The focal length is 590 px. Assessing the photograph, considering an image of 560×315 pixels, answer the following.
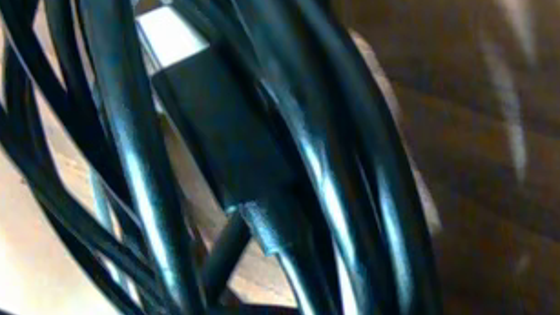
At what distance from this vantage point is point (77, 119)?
129mm

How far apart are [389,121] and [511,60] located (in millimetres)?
16

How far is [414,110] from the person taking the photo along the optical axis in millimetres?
81

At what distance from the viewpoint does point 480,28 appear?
0.068m

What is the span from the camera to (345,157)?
66mm

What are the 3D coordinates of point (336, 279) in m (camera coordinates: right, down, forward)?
(0.007, 0.016, 0.075)

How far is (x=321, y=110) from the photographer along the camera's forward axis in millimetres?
65

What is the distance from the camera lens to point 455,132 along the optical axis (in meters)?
0.076

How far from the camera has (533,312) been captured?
7.6 centimetres

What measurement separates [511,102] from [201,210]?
9.0 cm

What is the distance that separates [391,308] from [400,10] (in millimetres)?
38

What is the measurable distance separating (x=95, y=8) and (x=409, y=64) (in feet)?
0.126

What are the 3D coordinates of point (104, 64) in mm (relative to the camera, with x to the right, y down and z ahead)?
(-18, -10, 67)

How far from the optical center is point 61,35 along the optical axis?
0.124 m

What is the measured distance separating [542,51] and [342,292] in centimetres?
3.7

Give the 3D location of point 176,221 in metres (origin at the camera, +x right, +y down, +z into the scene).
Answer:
(-0.012, 0.008, 0.072)

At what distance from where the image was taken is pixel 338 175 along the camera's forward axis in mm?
66
